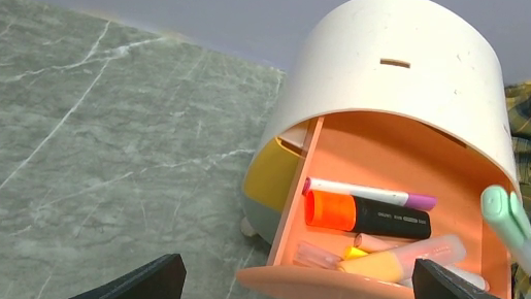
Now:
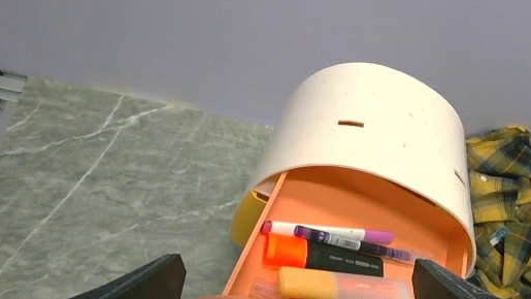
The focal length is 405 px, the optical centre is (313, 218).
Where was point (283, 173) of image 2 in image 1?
[319, 119]
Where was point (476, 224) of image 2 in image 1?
hidden
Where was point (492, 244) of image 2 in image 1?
hidden
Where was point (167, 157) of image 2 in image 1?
[163, 96]
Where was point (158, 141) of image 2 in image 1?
[152, 78]
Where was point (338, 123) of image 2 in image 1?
[380, 62]
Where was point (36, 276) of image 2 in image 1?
[17, 228]
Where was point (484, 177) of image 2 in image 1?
hidden
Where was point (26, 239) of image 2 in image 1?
[3, 184]
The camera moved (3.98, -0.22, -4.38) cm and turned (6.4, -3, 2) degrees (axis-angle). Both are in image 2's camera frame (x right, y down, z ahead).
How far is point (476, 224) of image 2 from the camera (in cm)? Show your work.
Match in image 1: hidden, so can't triangulate
Depth ≈ 67.5 cm
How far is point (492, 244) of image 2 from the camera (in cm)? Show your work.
Match in image 1: hidden, so can't triangulate
Depth ≈ 67.2 cm
